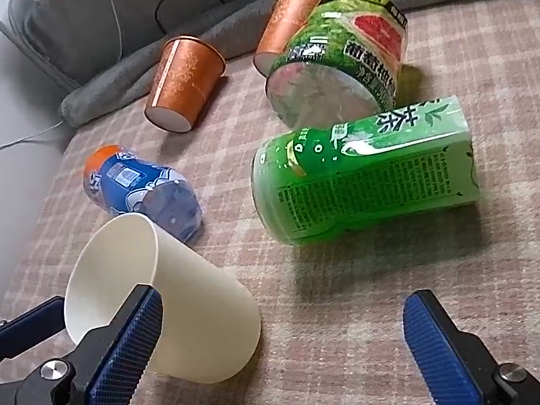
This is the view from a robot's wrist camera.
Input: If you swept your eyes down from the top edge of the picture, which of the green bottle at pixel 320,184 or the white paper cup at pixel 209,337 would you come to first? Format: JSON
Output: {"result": "the green bottle"}
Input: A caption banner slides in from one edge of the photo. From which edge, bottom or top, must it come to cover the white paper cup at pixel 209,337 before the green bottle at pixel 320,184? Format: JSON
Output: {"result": "bottom"}
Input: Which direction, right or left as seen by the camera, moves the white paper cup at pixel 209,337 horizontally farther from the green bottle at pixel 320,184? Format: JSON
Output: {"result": "left"}
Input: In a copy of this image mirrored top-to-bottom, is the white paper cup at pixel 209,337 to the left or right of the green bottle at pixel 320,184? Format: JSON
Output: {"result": "left"}
